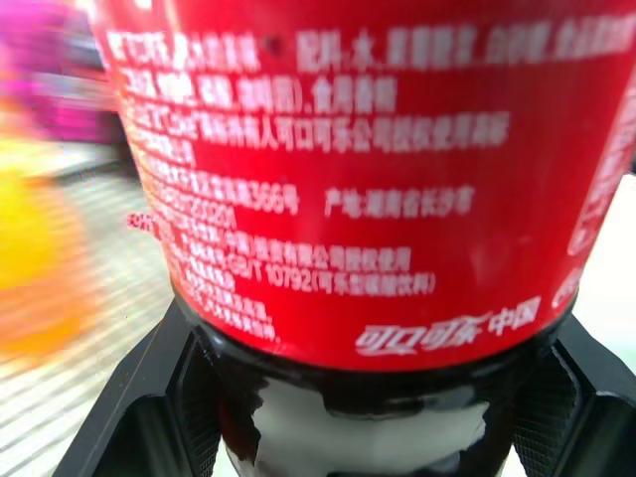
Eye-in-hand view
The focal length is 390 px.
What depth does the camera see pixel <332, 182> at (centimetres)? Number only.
4.3
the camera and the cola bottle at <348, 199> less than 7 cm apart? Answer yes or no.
Yes.
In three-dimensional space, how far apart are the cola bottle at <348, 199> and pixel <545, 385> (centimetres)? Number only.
5.1
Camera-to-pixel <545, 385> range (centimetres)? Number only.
6.5
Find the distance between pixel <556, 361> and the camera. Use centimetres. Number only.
6.3
